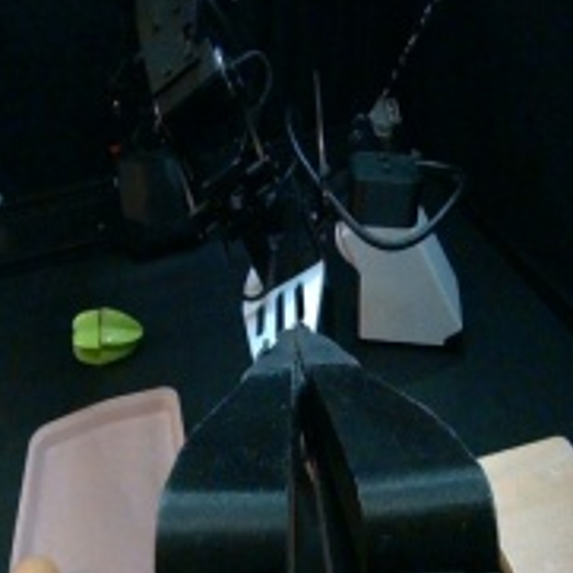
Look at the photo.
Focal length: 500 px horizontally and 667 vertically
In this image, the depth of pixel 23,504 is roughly 42.9 centimeters.
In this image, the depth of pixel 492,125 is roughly 66.9 centimeters.
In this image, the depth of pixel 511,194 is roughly 65.3 centimeters.
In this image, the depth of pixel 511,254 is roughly 64.9 centimeters.
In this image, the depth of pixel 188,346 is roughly 58.7 centimeters.
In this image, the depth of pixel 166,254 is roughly 73.5 centimeters.
